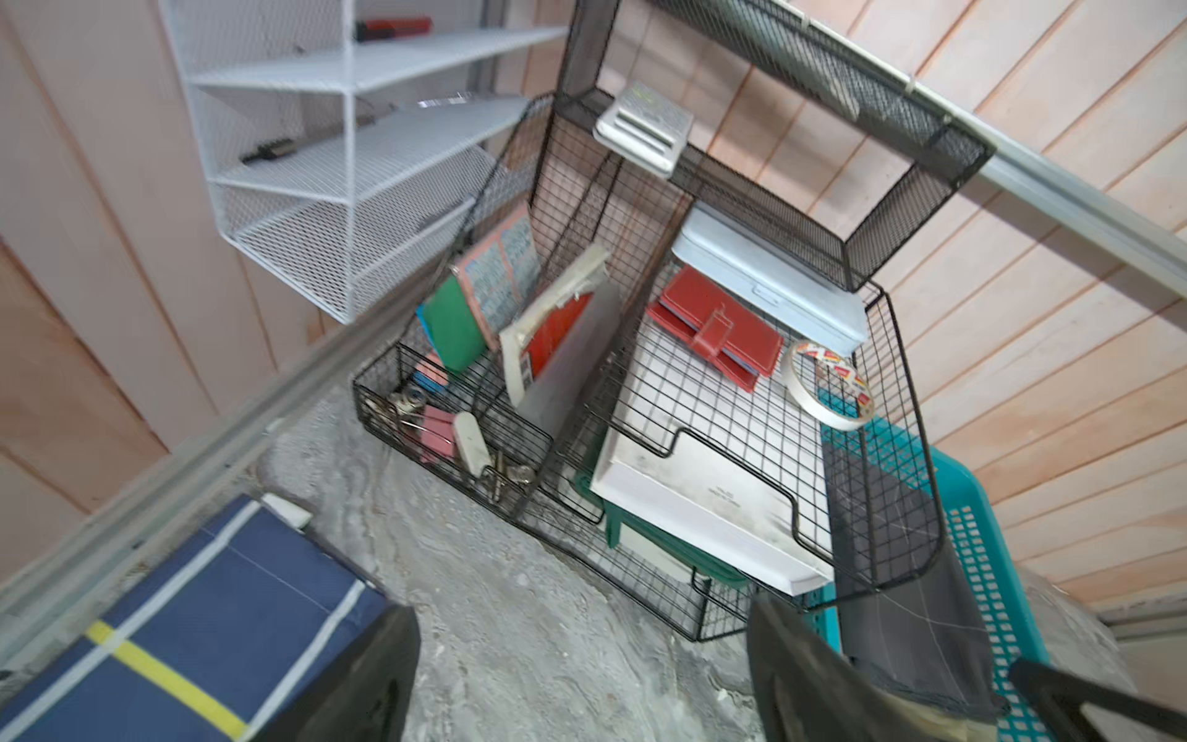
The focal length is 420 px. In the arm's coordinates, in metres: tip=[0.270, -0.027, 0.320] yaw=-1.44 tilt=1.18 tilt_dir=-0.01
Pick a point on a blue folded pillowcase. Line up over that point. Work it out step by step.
Blue folded pillowcase: pixel (192, 611)
Going straight down, the gripper lands at: (455, 700)
Offset right in the image ≈ -0.194 m
Offset up in the image ≈ 0.045 m
Image right, in the arm's axes = (cos(yaw), sin(yaw)) = (cos(-1.44), sin(-1.44)) = (0.130, -0.991)
Image up, in the arm's axes = (-sin(yaw), cos(yaw)) = (0.991, 0.130)
Move = offset right · image right + offset up · image up = -0.194 · (0.130, -0.991) + 0.045 · (0.991, 0.130) = (0.019, 0.198) m
Goal = tip + move = (0.270, -0.027) + (0.019, 0.198) = (0.289, 0.171) m
Distance to move = √(0.019² + 0.198²) = 0.199 m
Lined up before the move (within 0.02 m)? 0.199 ≥ 0.02, so no
